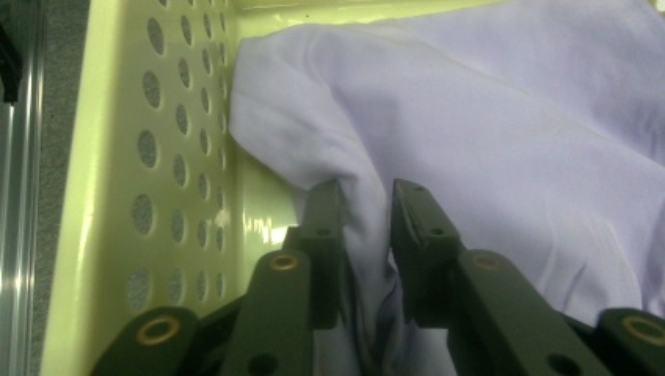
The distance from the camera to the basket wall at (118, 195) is 6.4 cm.
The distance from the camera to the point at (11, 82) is 85.5 cm.
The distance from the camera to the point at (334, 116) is 11.4 cm.
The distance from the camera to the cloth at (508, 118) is 12.2 cm.
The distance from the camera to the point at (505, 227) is 11.2 cm.
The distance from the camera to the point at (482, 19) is 15.2 cm.
